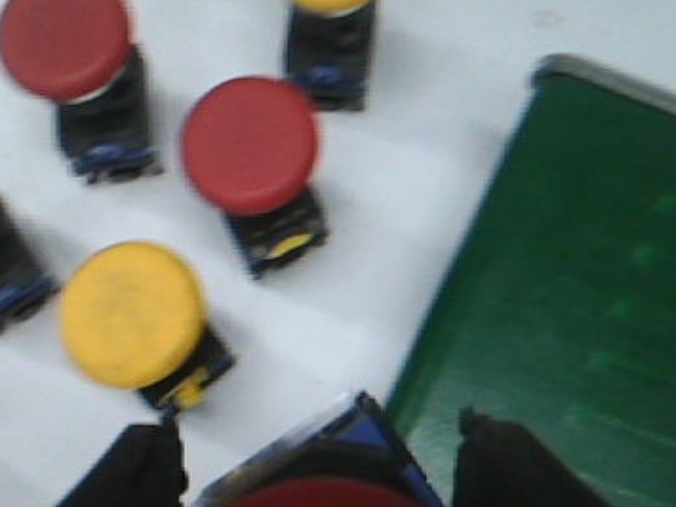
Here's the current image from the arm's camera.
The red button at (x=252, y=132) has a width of 0.037 metres.
